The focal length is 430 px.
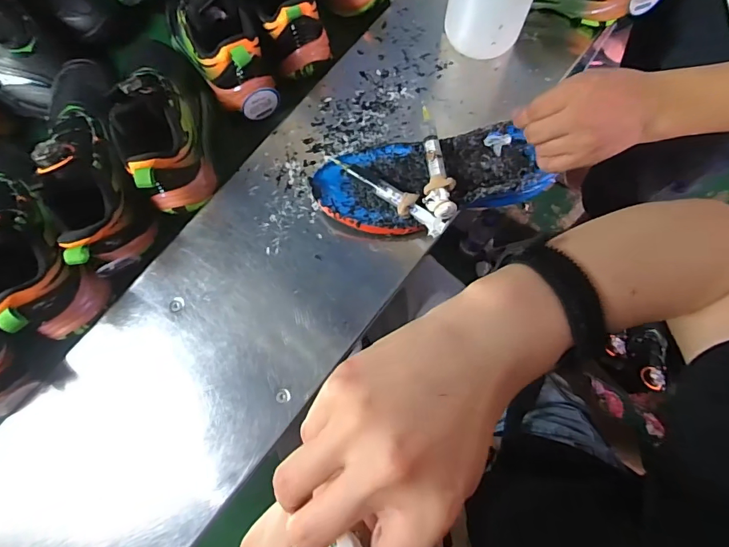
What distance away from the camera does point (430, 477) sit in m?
0.16

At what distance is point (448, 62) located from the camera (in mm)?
538

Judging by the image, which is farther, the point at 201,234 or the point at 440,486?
the point at 201,234

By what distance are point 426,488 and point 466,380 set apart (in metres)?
0.05

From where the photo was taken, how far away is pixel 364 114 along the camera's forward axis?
1.709 feet

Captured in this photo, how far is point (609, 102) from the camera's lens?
0.35 m

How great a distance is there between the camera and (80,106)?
46.5cm

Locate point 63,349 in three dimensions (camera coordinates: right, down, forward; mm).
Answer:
(-325, 82, 464)

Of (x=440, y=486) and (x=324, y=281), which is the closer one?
(x=440, y=486)

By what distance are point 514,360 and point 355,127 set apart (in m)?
0.40

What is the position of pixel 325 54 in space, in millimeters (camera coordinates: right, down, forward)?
(-49, -278, 547)

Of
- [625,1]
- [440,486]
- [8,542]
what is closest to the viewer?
[440,486]

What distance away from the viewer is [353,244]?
1.585 feet

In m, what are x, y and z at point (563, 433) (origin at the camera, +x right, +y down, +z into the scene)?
(0.220, 0.176, 0.477)

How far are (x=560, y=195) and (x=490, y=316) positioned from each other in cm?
121.0

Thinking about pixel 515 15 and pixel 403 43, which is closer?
pixel 515 15

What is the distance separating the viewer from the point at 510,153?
0.47m

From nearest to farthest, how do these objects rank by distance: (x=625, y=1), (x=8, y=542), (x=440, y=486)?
(x=440, y=486) < (x=8, y=542) < (x=625, y=1)

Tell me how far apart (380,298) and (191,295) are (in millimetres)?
208

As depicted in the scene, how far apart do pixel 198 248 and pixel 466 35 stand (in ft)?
1.31

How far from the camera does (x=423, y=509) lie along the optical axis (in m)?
0.16

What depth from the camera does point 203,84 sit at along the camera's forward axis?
21.43 inches

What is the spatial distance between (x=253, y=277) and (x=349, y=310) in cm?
11.2
